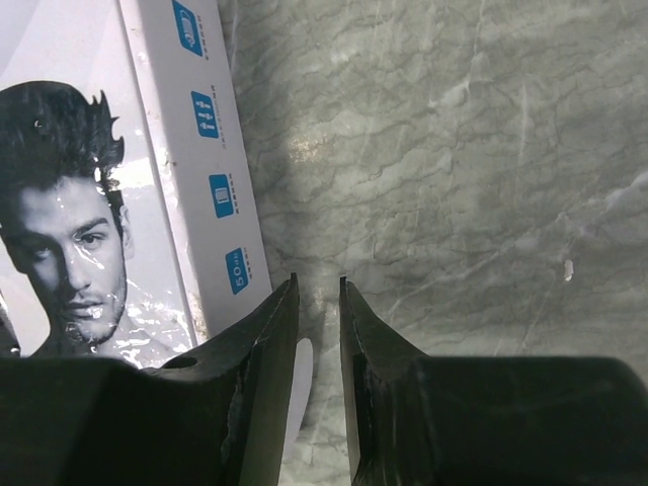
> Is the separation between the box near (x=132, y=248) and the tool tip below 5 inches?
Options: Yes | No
Yes
